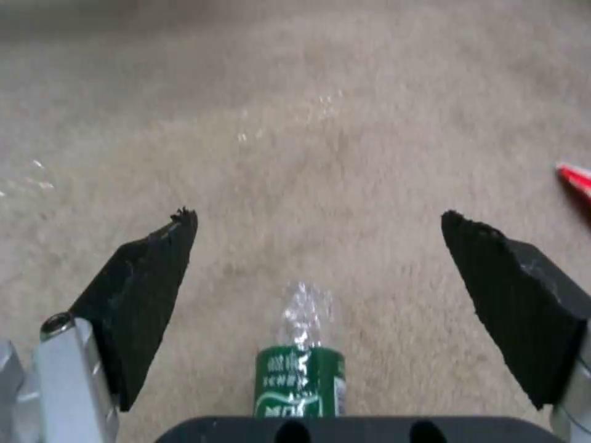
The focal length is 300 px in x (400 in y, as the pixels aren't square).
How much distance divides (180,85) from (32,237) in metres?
0.186

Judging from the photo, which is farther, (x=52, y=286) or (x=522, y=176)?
(x=522, y=176)

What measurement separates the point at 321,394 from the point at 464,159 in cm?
33.1

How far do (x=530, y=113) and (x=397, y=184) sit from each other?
30.6 centimetres

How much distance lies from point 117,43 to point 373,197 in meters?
0.337

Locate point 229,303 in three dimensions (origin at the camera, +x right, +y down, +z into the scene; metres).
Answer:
(-0.053, 0.049, 0.242)

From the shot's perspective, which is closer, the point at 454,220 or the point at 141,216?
the point at 454,220

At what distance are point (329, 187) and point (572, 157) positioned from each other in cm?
39.2

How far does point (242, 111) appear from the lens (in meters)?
0.347

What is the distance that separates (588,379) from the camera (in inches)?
2.66

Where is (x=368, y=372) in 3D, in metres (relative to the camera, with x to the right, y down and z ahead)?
(0.058, 0.090, 0.237)

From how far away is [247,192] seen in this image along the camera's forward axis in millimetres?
295

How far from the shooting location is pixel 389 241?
30.1 cm

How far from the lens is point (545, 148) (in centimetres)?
43.3

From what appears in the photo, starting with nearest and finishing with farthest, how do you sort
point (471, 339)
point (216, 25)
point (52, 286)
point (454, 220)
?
point (454, 220)
point (52, 286)
point (471, 339)
point (216, 25)

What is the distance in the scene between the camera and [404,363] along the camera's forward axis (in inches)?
9.69

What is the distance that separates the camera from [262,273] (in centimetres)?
25.9

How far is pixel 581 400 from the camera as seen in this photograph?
69 mm

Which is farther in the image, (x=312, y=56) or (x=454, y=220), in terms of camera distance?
(x=312, y=56)

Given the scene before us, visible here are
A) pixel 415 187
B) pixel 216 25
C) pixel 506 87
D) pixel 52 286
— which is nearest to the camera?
pixel 52 286

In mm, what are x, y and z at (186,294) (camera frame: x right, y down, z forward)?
(-87, 43, 238)

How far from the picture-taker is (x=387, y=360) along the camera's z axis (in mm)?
245

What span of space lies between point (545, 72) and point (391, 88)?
353mm
